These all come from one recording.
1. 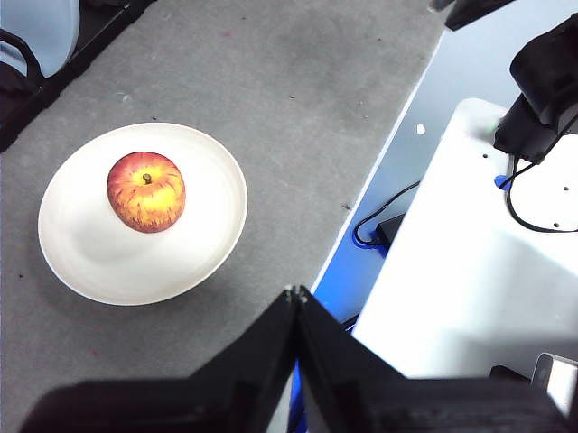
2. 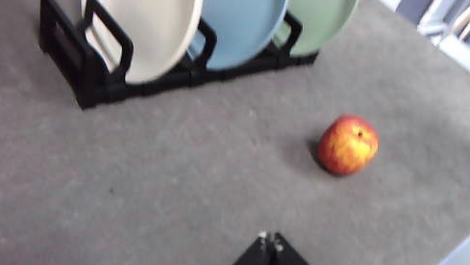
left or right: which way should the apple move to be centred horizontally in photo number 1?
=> right
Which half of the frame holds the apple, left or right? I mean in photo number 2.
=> right
